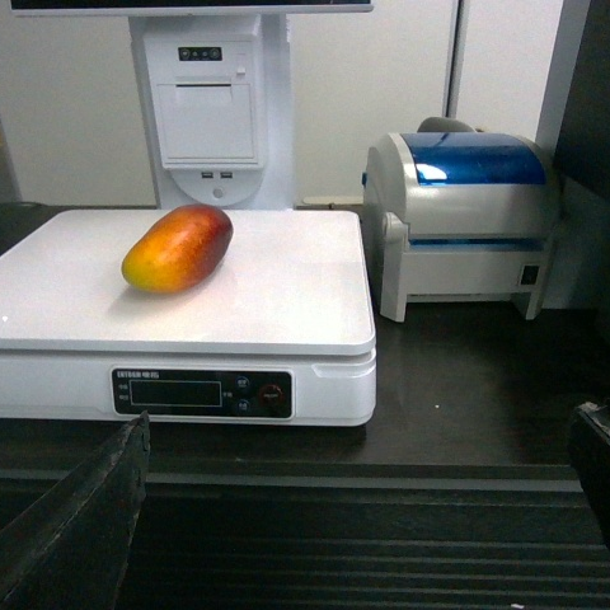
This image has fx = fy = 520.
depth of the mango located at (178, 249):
40 centimetres
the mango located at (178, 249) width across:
6 centimetres
